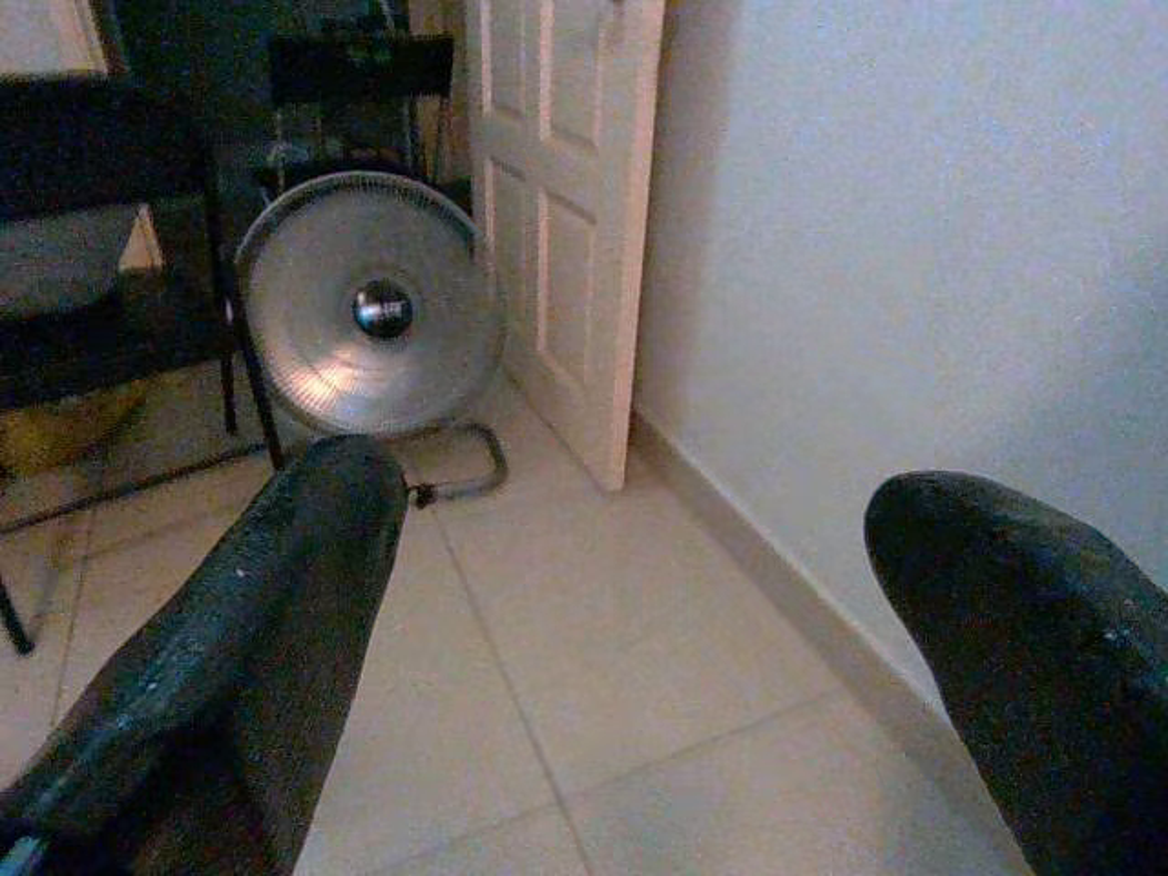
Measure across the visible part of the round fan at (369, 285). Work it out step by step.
Real span ≈ 40.5 cm
Endpoints: (344, 173), (402, 433)
Span in the image = √((402 − 344)² + (433 − 173)²) = 266 px
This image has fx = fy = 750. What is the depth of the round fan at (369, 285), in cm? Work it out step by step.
Distance = focal length × real span / span in the image = 750 × 40.5 / 266 = 114.2 cm
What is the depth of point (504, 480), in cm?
128.7
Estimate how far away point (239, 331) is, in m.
1.02
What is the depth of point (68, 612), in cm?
101.7
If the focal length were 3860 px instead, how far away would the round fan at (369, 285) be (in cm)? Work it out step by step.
Distance = focal length × real span / span in the image = 3860 × 40.5 / 266 = 587.7 cm
